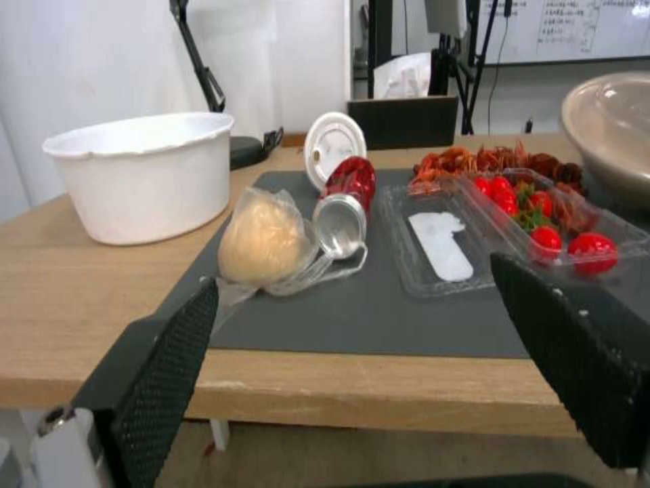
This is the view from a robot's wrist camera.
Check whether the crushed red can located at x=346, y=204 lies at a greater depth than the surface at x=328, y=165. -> no
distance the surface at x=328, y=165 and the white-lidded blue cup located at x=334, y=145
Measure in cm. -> 2.3 centimeters
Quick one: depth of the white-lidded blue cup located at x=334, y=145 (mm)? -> 465 millimeters
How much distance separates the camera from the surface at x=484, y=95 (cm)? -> 255.1 centimeters
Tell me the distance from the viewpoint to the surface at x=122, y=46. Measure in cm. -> 78.5 centimeters
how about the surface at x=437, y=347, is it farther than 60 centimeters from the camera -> no
